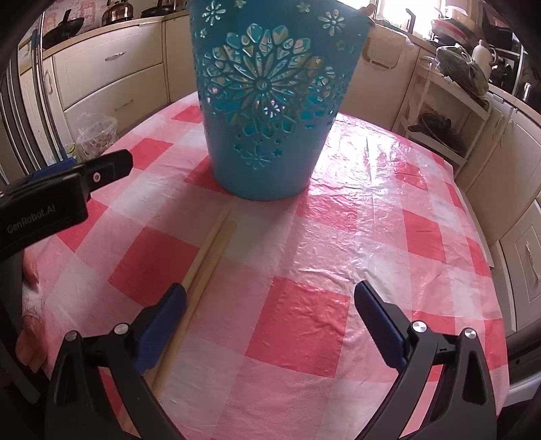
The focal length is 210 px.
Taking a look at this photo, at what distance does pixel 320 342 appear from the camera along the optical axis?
0.109 metres

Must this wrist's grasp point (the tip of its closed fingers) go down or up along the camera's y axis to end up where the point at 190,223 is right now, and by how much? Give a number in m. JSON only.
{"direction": "up", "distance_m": 0.039}

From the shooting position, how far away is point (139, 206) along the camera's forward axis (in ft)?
0.517

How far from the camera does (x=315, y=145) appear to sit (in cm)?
14.3

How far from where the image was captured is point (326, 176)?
208 millimetres

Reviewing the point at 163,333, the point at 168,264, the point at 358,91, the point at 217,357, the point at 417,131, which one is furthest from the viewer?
the point at 358,91

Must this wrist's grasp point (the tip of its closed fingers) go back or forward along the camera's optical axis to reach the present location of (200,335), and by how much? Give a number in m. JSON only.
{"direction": "back", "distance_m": 0.024}

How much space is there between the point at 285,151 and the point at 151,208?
0.120 m

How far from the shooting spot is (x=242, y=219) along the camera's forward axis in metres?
0.162

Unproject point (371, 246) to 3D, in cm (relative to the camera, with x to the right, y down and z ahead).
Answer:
(8.3, 1.6, 15.8)

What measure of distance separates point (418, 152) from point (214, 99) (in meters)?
0.349

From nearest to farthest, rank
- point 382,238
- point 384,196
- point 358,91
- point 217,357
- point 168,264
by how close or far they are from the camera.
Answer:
point 217,357, point 168,264, point 382,238, point 384,196, point 358,91

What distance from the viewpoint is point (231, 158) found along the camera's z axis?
147 mm

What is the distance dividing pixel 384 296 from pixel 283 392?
9.6 cm

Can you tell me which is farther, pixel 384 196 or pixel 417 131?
pixel 417 131

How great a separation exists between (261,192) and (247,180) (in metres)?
0.016

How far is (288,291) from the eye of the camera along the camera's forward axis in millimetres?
129

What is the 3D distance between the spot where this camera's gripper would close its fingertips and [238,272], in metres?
0.024

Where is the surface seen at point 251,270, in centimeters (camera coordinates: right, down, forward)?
(-1.3, 2.9, 13.6)

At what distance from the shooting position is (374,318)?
0.084 m

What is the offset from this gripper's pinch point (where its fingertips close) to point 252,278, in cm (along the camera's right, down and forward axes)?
(-1.3, -0.3, 0.3)

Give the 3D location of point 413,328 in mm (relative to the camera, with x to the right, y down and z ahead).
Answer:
(58, 41, 62)

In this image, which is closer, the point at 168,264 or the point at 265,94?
the point at 265,94

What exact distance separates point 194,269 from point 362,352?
12.3 cm

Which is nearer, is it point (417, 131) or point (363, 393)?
point (363, 393)

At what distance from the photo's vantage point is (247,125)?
4.68 inches

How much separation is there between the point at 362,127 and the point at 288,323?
1.099 ft
